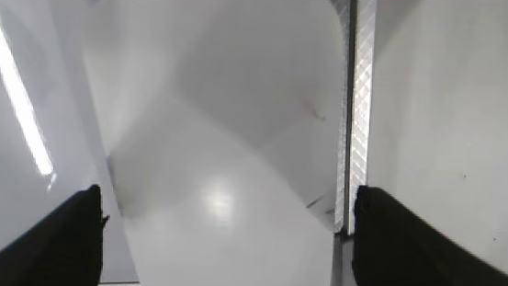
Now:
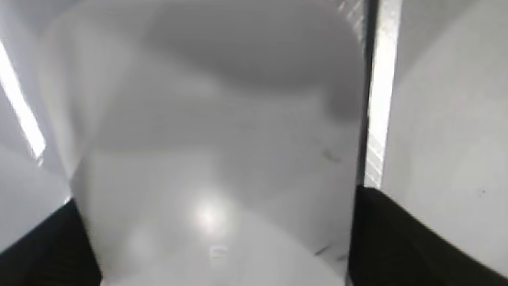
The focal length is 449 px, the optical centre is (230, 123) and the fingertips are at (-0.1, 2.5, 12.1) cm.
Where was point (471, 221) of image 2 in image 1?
[455, 205]
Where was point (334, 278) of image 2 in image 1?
[324, 230]
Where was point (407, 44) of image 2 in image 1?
[384, 31]
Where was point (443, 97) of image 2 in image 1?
[419, 82]
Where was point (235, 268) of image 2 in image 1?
[238, 219]
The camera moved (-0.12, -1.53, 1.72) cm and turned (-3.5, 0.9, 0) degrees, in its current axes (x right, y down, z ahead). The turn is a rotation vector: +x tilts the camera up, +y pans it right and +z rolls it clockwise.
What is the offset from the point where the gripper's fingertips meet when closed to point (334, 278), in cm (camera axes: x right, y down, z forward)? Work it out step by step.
Match in image 1: (324, 230)
Lens distortion: small
Without the rotation = (324, 230) rotated by (3.5, -0.9, 0) degrees = (316, 201)
Disparity in y = 201 - 278 = -77 px
Pixels from centre = 201 - 123 = 78 px
Depth = (focal length * move down - pixels from centre * move ahead) / disparity = (449 * (-1.53) - 78 * 1.72) / (-77) = (-686.97 - 134.16) / (-77) = -821.13 / (-77) = 10.7 cm
Right of the camera = (x - centre x) * depth / focal length = (334 - 230) * 10.7 / 449 = 2.5 cm
Down from the camera = (y - centre y) * depth / focal length = (278 - 123) * 10.7 / 449 = 3.7 cm
From the fingertips = (right, down, depth) - fingertips = (2.5, 3.7, 10.7) - (-0.1, 2.5, 12.1) = (2.6, 1.2, -1.4) cm
Between the fingers? maybe
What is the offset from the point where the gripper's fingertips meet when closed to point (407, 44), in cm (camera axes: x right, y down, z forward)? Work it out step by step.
Match in image 1: (384, 31)
Lens distortion: small
Without the rotation = (384, 31) rotated by (3.5, -0.9, 0) degrees = (378, 3)
Disparity in y = 3 - 44 = -41 px
Pixels from centre = 3 - 123 = -120 px
Depth = (focal length * move down - pixels from centre * move ahead) / disparity = (449 * (-1.53) - (-120) * 1.72) / (-41) = (-686.97 - (-206.4)) / (-41) = -480.57 / (-41) = 11.7 cm
Right of the camera = (x - centre x) * depth / focal length = (407 - 230) * 11.7 / 449 = 4.6 cm
Down from the camera = (y - centre y) * depth / focal length = (44 - 123) * 11.7 / 449 = -2.1 cm
From the fingertips = (right, down, depth) - fingertips = (4.6, -2.1, 11.7) - (-0.1, 2.5, 12.1) = (4.7, -4.6, -0.4) cm
Between the fingers? no
